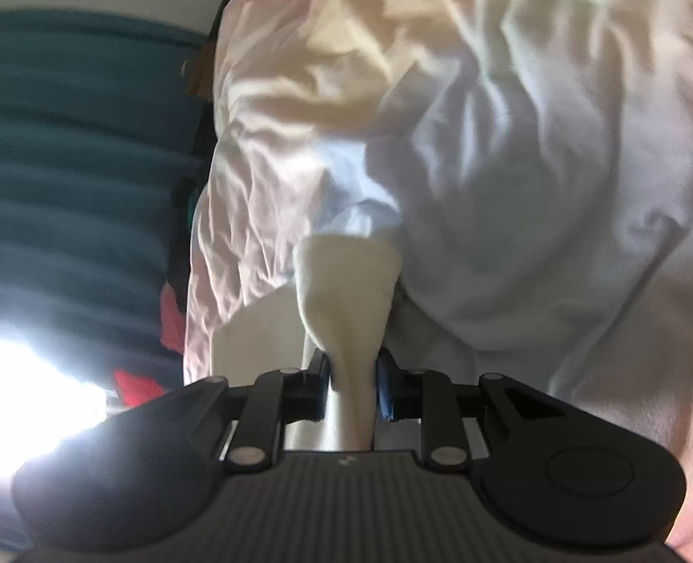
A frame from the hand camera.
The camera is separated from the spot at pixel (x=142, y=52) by 50 inches.
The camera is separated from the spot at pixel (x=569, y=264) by 4 inches.
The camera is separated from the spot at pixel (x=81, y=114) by 46 inches.
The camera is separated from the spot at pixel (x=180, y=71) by 55 inches.
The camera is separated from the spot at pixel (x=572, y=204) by 4 inches.
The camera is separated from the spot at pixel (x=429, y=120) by 7 inches.
